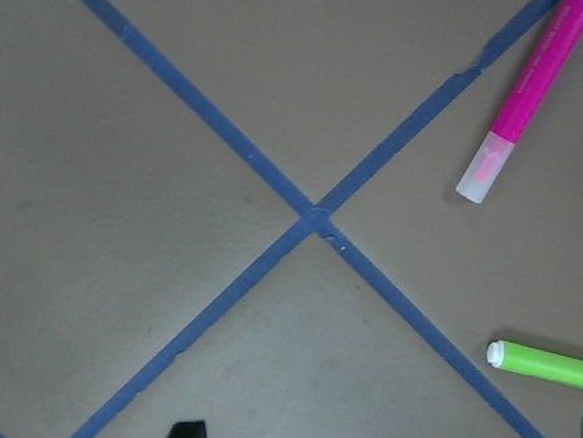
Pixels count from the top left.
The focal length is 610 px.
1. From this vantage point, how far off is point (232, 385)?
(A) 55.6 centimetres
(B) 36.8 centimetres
B
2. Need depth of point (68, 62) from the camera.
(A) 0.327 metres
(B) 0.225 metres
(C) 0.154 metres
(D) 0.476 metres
A
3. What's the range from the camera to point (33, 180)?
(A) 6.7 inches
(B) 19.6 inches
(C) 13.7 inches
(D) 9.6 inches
C
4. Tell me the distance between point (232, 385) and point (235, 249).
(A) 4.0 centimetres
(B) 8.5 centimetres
B
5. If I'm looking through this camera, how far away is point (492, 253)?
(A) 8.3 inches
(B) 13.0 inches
B
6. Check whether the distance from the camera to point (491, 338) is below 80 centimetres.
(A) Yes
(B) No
A
